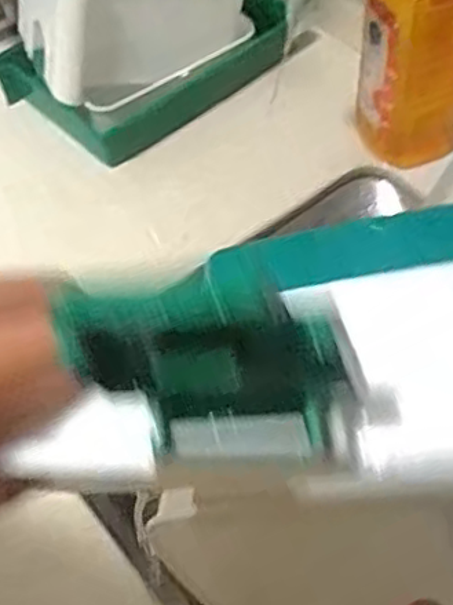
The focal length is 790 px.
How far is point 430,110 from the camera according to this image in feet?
2.250

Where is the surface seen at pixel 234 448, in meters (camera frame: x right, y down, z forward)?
(0.002, 0.034, 0.181)

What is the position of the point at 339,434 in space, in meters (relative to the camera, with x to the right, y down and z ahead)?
(0.025, 0.029, 0.170)

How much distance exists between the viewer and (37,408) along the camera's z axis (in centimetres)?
20.0

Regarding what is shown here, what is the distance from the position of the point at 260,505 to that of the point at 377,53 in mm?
423

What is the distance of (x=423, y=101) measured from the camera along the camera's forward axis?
68.1 cm

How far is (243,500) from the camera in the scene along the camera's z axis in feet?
1.299

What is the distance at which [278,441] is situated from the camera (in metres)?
0.177

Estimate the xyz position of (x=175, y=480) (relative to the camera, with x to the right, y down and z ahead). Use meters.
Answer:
(-0.026, 0.091, 0.398)

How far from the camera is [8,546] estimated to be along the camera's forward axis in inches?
20.29

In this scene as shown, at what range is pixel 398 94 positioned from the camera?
26.71 inches

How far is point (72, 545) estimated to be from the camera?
51.7 centimetres

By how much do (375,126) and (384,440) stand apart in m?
0.571

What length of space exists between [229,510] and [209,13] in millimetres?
513

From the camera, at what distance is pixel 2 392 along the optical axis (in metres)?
0.194
